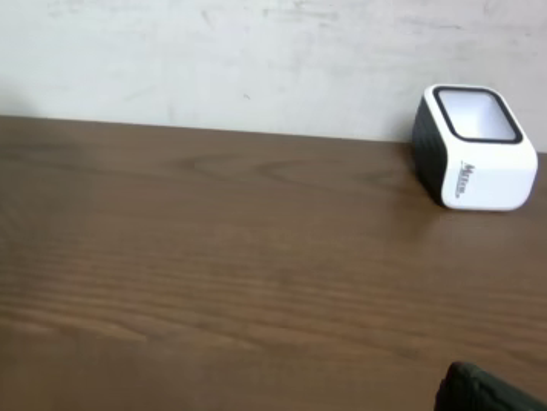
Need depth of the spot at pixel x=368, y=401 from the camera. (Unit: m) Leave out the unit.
0.30
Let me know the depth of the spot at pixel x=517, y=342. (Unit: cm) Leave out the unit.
36
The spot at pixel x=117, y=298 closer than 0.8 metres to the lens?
yes
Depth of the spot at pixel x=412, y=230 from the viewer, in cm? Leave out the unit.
47
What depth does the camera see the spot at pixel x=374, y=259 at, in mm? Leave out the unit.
424
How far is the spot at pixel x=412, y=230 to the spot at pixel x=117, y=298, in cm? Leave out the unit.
27
